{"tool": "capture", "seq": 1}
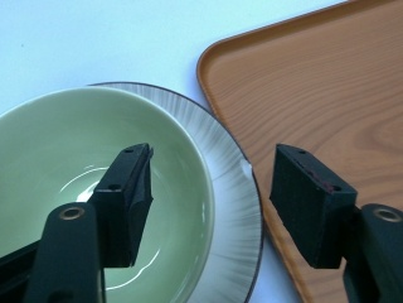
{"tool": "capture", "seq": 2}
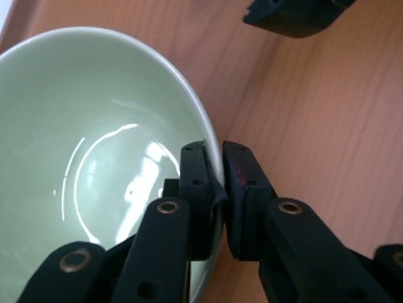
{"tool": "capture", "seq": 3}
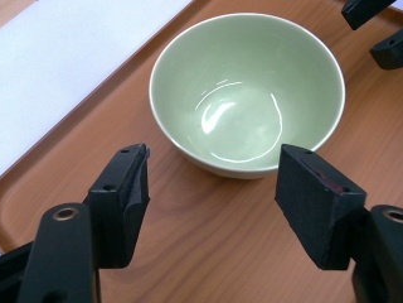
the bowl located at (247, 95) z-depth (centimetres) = 23
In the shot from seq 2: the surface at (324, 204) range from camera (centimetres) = 14
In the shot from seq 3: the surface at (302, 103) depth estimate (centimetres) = 21
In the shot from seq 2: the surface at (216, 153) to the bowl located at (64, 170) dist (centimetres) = 11
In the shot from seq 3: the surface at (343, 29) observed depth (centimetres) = 27
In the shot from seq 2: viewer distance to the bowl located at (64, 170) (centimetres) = 16
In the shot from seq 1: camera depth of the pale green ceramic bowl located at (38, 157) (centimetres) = 16
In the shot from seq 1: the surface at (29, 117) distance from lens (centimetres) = 14
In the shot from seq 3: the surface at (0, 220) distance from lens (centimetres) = 21
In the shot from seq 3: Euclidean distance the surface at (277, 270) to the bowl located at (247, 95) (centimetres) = 14
